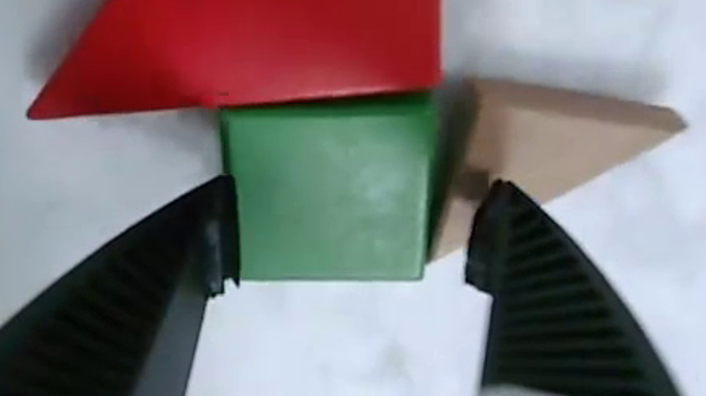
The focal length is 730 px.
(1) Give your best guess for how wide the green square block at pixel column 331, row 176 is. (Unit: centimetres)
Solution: approx. 3 cm
